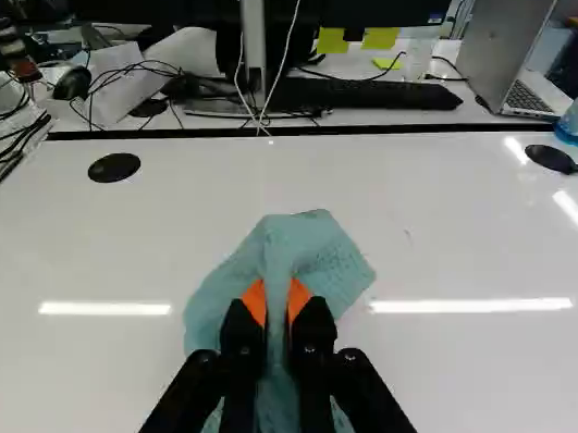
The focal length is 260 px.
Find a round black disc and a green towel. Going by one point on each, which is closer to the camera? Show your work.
Round black disc: pixel (113, 168), depth ≈ 45.6 cm
Green towel: pixel (312, 246), depth ≈ 18.9 cm
Comparison: 18.9 < 45.6
Answer: green towel
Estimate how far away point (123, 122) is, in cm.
54.9
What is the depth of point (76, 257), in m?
0.336
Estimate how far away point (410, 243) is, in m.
0.364
